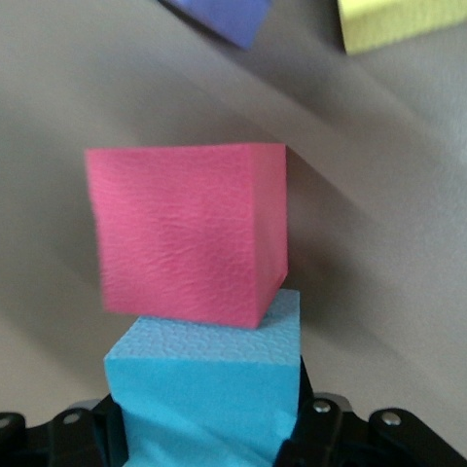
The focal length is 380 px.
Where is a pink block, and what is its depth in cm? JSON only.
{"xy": [191, 218], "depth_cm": 12.4}
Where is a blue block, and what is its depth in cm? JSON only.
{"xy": [206, 394], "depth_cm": 11.5}
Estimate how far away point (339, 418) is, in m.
0.109
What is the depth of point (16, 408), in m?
0.264
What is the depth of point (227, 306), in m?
0.128
